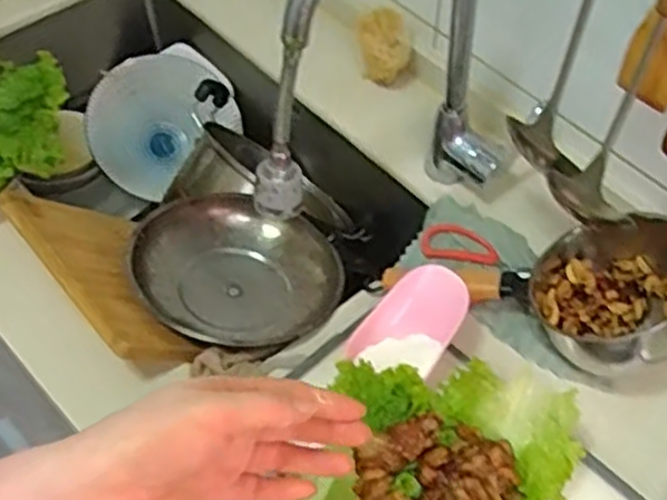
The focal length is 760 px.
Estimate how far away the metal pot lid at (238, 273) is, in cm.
82.3
